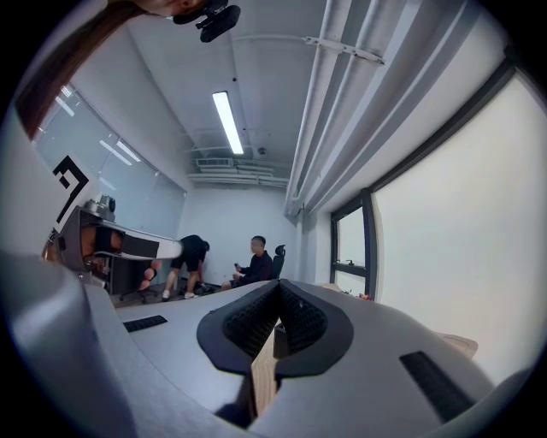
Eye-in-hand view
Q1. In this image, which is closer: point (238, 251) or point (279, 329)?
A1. point (279, 329)

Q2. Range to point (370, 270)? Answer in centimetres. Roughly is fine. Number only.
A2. 103

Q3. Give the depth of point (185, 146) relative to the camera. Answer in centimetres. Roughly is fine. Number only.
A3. 263

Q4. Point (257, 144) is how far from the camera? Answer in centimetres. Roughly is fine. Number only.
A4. 261

